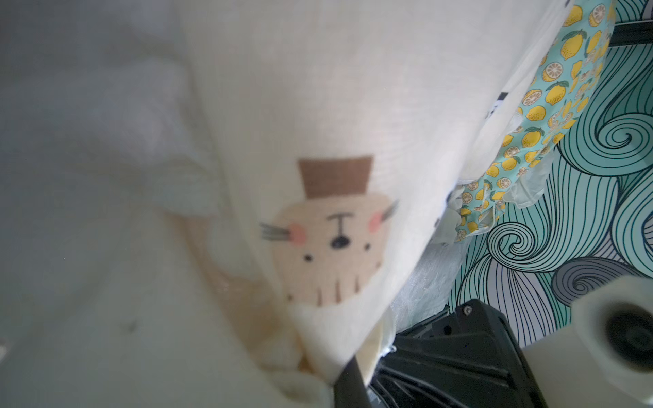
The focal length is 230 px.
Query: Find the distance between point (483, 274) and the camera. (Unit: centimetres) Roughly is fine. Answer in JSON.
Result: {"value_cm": 62}
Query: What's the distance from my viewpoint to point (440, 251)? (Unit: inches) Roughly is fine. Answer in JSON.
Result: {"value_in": 17}
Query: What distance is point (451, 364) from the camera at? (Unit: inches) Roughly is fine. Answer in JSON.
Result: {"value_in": 5}
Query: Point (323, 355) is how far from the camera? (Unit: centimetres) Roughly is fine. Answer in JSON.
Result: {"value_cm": 7}
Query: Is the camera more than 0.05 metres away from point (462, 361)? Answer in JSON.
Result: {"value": true}
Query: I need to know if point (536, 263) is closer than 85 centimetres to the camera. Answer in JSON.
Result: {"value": true}
